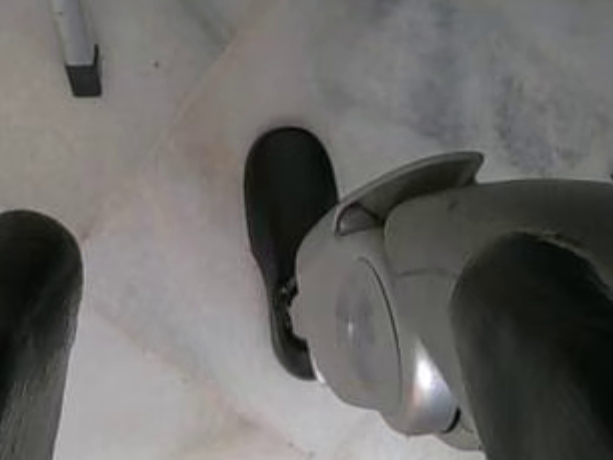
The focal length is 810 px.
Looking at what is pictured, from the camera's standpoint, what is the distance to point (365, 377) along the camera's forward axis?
33.4cm

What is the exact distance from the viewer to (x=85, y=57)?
54.9 centimetres

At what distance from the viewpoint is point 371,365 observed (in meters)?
0.320

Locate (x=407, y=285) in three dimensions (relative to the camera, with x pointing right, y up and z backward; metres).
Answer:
(0.033, -0.019, -0.278)

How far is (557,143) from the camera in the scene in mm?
635

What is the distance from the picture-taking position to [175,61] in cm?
58.2

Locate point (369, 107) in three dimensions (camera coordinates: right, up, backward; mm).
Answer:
(45, 91, -609)

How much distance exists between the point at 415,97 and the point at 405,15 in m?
0.060

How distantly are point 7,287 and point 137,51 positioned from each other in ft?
1.713

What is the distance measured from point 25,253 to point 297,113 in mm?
520

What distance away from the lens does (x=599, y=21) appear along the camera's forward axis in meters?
0.624

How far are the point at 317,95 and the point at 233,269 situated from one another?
5.66 inches

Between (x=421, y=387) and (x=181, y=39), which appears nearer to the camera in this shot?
(x=421, y=387)

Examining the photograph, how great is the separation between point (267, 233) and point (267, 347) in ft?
0.297

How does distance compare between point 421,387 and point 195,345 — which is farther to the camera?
point 195,345

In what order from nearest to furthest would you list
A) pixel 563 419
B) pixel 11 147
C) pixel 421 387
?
pixel 563 419 < pixel 421 387 < pixel 11 147

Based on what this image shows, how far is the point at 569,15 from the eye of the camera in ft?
2.033

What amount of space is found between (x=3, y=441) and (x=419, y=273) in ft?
0.699

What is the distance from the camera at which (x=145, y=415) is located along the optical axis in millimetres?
616

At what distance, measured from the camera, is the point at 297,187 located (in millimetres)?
596

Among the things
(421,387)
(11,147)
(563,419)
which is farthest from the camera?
(11,147)

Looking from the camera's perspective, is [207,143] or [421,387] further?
[207,143]

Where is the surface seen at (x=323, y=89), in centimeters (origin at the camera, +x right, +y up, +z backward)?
(1.1, 10.3, -60.2)
